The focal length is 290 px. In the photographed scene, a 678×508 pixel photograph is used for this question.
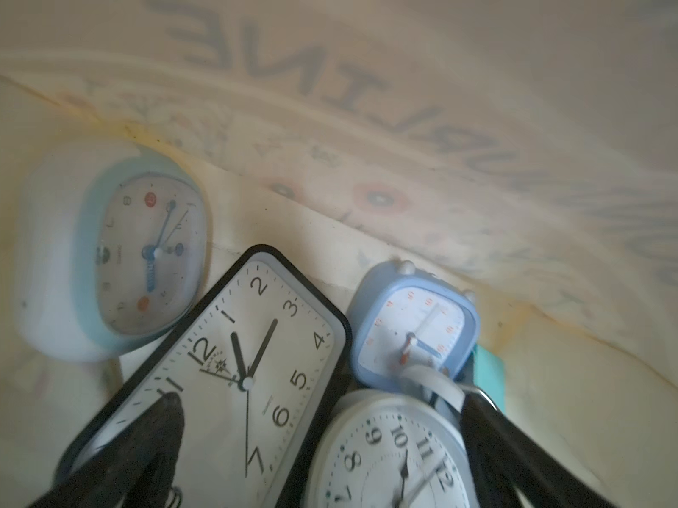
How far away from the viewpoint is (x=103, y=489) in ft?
0.20

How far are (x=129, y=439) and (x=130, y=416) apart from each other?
0.335 feet

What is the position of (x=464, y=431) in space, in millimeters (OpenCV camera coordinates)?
(41, 55, 98)

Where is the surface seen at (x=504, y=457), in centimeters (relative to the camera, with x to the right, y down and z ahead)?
(4.3, 4.9, 7.8)

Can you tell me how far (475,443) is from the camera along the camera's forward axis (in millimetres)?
91

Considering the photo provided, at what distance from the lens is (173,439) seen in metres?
0.09

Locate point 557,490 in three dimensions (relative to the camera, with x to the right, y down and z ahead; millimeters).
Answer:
(45, 46, 63)

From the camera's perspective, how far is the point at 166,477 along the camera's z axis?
0.08m

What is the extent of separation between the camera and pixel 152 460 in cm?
7.9

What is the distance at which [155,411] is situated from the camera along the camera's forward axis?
8.0 centimetres

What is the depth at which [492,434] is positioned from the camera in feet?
0.27

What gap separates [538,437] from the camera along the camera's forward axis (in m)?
0.32

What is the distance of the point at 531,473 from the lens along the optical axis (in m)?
0.07
